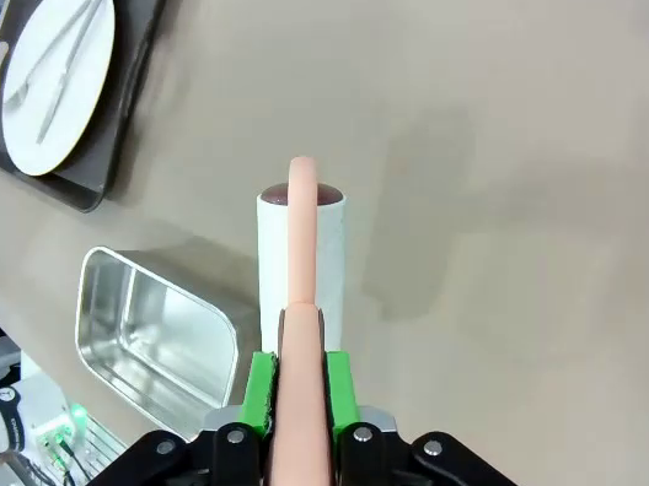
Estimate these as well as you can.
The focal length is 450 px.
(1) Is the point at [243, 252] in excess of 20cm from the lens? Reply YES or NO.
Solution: YES
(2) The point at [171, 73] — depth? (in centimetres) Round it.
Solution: Looks like 38cm.
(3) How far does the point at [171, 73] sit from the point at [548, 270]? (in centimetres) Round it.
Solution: Around 36cm.
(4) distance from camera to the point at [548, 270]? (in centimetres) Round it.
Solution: The camera is 27cm from the point at [548, 270].
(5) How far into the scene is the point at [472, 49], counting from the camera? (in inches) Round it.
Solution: Its depth is about 11in.
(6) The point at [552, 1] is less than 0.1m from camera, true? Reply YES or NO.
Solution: NO
